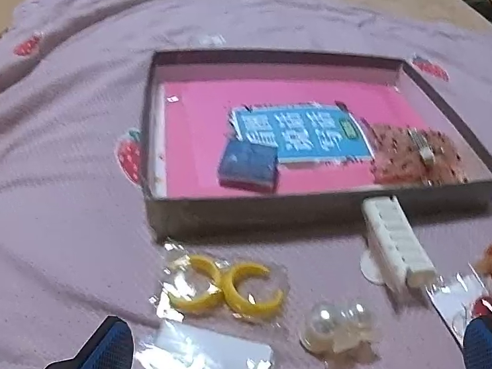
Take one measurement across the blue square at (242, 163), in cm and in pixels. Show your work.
True size ≈ 4.4 cm
Endpoints: (220, 161), (277, 168)
Size in the image = √((277 - 220)² + (168 - 161)²) = 57 px
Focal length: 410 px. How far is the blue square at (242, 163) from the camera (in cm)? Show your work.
Depth = focal length × true size / size in the image = 410 × 4.4 / 57 = 31.6 cm
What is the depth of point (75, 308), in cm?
22.1
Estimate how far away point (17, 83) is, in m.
0.366
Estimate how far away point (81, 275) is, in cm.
23.8
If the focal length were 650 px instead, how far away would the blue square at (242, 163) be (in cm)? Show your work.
Depth = focal length × true size / size in the image = 650 × 4.4 / 57 = 50.2 cm
